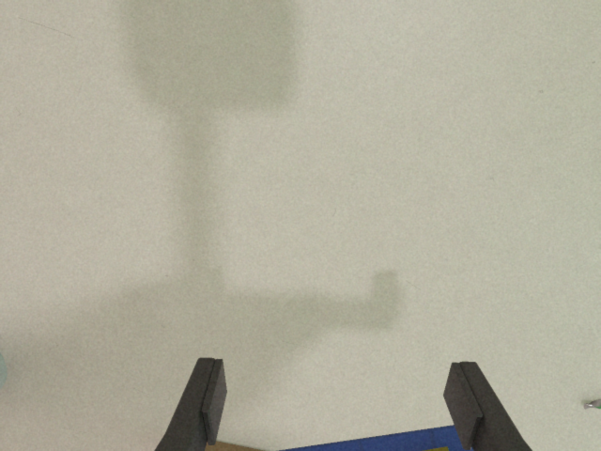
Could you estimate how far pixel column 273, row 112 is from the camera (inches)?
5.6 in from the camera.
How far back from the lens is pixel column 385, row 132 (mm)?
Depth: 145 mm.
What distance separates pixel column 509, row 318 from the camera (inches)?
The depth is 7.5 in.
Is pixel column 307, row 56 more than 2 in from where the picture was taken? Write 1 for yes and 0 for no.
1
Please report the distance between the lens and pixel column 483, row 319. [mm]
Close to 191 mm.
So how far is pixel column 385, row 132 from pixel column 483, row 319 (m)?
Approximately 0.117 m.
